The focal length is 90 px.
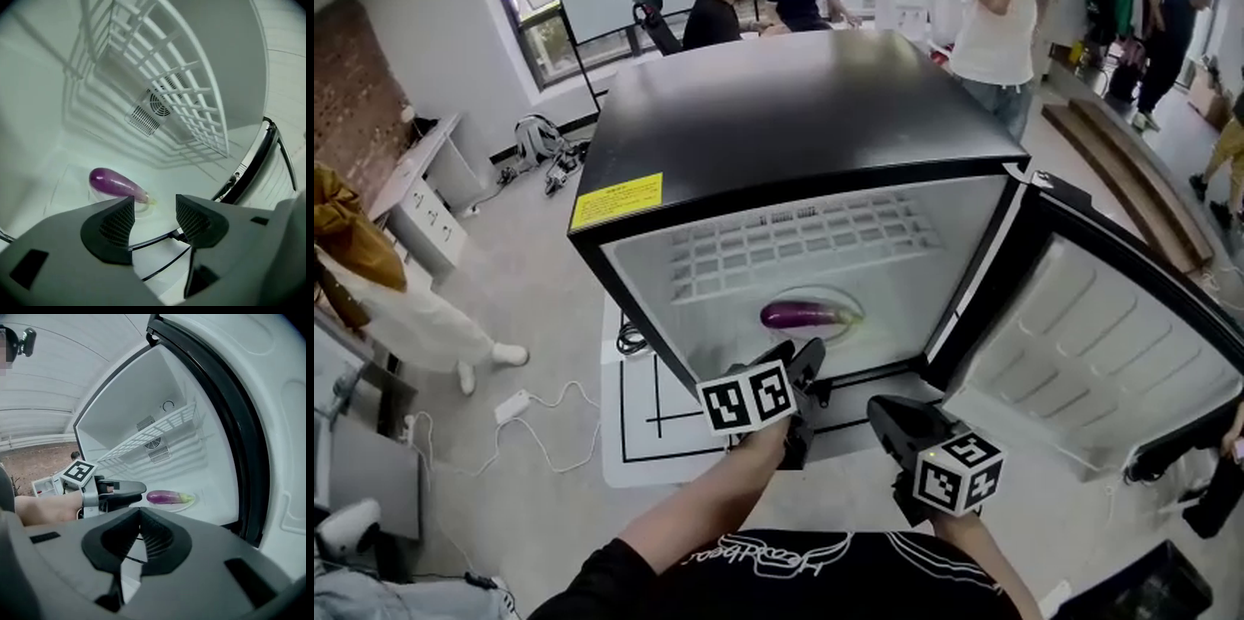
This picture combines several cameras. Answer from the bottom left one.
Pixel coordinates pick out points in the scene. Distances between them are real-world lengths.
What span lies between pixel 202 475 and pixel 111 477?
1.210 feet

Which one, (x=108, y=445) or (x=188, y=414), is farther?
(x=108, y=445)

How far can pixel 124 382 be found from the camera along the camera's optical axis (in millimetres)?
178

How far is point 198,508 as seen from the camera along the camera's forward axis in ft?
0.768

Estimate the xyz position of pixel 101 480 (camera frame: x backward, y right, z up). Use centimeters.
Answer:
(-17.6, -11.0, -3.0)

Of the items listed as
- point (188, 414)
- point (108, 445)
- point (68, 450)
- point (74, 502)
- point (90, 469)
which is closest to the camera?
point (74, 502)

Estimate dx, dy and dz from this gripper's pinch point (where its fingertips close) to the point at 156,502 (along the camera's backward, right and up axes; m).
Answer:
(-0.212, 0.034, -0.080)

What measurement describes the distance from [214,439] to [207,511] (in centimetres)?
17.1

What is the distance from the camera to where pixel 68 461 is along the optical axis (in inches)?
77.38

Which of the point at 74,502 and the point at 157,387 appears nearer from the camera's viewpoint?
the point at 74,502

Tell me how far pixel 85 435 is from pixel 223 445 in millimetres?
421

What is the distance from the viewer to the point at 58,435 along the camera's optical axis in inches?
59.68

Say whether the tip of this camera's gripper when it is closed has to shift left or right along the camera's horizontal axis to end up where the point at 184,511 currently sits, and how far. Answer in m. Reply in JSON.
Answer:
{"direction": "right", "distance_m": 0.117}

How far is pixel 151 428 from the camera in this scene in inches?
8.53

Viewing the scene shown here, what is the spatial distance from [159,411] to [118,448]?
0.760 feet

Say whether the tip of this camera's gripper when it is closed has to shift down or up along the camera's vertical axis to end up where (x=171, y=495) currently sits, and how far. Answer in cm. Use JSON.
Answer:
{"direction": "down", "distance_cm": 4.6}

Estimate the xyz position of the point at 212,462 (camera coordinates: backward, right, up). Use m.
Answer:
(-0.252, 0.179, 0.012)

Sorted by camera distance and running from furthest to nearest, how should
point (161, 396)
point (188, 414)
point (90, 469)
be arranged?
point (161, 396) > point (188, 414) > point (90, 469)

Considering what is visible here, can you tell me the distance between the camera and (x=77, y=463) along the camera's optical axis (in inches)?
6.43

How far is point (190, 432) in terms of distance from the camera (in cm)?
32.1

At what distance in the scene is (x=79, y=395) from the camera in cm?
122.4

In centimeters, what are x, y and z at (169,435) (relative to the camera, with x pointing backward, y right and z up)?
(-35.0, 6.7, 12.7)

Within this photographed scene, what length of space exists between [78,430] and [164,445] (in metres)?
0.349

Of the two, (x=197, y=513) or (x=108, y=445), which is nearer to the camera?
(x=197, y=513)

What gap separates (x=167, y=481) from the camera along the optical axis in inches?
16.08

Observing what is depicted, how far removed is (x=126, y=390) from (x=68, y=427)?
2.772 meters

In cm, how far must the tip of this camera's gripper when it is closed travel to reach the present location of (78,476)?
12.8
